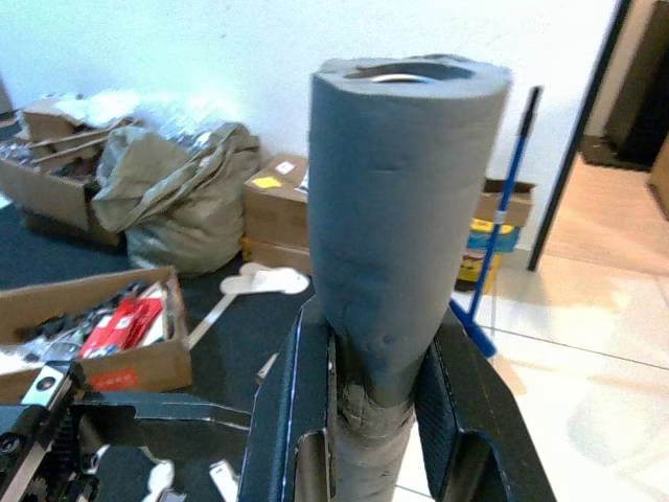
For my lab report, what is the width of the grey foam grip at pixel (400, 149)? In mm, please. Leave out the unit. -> 24
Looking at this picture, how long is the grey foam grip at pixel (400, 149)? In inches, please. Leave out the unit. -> 2.0
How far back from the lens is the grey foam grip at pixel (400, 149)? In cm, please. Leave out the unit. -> 5.5
